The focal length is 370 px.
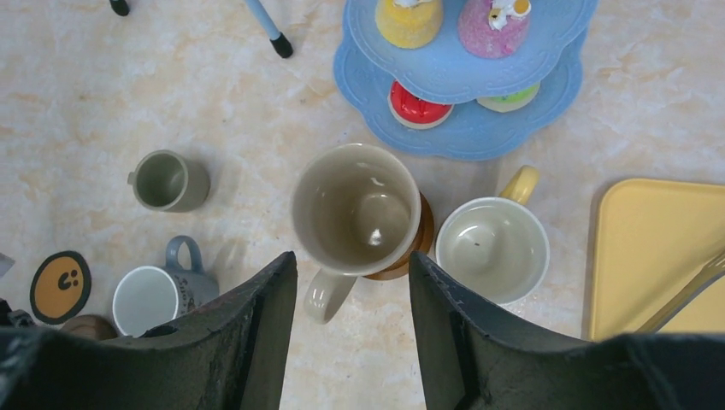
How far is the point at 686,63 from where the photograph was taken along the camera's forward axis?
368mm

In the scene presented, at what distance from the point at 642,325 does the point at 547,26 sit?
0.909ft

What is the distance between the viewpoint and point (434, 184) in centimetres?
39.4

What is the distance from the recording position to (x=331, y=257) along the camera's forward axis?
27.1 centimetres

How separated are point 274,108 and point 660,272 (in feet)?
1.43

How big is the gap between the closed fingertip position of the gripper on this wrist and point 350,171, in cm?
15.4

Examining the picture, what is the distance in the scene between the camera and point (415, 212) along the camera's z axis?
24.9cm

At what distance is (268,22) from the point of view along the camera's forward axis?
1.321 ft

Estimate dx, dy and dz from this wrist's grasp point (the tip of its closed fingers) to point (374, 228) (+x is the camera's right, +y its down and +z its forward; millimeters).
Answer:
(17, 2, 244)

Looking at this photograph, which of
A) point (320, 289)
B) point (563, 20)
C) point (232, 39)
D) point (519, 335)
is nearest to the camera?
point (519, 335)

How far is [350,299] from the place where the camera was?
0.39m

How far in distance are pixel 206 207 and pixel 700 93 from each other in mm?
536

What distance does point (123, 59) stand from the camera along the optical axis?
0.48 metres

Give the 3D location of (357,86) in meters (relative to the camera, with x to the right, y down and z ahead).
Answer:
(-0.006, -0.134, 0.411)

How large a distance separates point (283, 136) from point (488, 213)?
24.7 centimetres

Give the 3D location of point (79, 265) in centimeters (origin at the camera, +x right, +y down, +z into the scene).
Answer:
(-34.9, 7.1, 45.1)

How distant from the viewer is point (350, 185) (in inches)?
12.88

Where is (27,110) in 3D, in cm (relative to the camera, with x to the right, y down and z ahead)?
(-45.8, -13.2, 49.9)

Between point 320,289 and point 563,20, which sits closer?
point 320,289

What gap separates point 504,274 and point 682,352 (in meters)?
0.33

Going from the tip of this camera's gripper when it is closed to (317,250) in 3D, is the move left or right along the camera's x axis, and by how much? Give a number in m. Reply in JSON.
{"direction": "left", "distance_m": 0.029}

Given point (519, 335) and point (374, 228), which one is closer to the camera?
point (519, 335)

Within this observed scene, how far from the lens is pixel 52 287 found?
1.487 ft

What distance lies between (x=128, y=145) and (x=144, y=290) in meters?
0.22

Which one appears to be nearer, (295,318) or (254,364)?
(254,364)

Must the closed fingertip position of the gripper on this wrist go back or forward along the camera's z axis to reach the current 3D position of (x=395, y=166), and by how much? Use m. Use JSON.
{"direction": "forward", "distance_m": 0.111}

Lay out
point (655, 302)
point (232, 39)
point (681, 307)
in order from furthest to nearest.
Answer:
point (232, 39)
point (655, 302)
point (681, 307)
